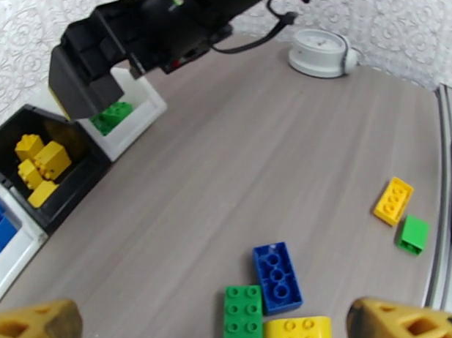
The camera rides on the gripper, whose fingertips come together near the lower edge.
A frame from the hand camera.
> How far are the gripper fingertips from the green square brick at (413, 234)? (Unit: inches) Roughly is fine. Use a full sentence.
Distance from the claw tips to the green square brick at (413, 234) is estimated at 11 inches.
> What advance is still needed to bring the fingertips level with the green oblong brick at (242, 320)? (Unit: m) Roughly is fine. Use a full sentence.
Along the tool axis, the green oblong brick at (242, 320) sits beyond the tool tip by 0.09 meters.
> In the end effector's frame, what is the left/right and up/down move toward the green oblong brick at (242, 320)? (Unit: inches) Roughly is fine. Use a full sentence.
To center the green oblong brick at (242, 320) on the tool axis, the gripper moves 1 inch right and 5 inches down.
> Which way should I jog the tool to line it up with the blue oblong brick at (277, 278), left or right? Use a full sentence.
Aligning the TCP with the blue oblong brick at (277, 278) requires a shift to the right.
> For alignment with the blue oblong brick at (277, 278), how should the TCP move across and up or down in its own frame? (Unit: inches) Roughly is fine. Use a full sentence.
The alignment correction needed for the blue oblong brick at (277, 278) in the gripper's own frame is 2 inches right and 5 inches down.
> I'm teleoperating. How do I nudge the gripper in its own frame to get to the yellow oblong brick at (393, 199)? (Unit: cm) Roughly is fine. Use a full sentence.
Measured from the fingertips in gripper coordinates, the yellow oblong brick at (393, 199) lies 22 centimeters right, 8 centimeters down and 20 centimeters forward.
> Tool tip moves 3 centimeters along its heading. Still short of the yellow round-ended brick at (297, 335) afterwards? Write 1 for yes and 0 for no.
1
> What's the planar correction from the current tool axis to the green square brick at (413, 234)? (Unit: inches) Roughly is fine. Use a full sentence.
The in-plane displacement from the gripper axis to the green square brick at (413, 234) amounts to 9 inches right and 4 inches down.
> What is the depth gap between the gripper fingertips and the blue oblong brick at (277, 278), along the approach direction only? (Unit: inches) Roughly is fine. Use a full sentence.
Along where the gripper points, the separation between its tips and the blue oblong brick at (277, 278) is 5 inches.
